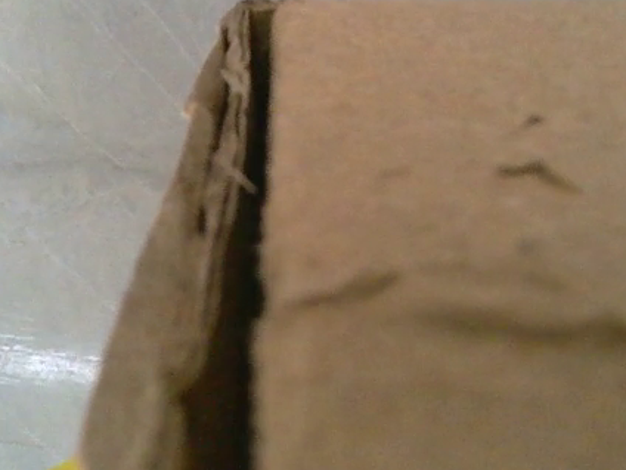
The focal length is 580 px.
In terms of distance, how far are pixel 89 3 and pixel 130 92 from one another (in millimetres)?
21

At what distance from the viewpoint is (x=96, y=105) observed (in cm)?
13.0

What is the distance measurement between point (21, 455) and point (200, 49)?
4.78 inches

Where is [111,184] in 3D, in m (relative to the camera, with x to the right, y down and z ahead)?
(-0.049, -0.012, 0.138)

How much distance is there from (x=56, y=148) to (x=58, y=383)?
0.065 m

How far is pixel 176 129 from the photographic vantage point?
0.456ft

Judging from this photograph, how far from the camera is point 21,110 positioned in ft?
0.408

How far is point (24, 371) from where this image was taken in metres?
0.149

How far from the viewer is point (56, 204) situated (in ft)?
0.443

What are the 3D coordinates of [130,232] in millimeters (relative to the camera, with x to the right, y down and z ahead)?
(-46, -1, 145)

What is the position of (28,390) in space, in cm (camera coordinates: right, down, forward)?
(-7.6, 4.2, 15.1)

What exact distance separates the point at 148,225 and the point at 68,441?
0.069 m

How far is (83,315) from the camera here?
0.149m

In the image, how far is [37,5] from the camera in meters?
0.117

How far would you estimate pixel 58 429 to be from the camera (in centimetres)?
15.9

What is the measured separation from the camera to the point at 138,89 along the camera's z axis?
13.2cm
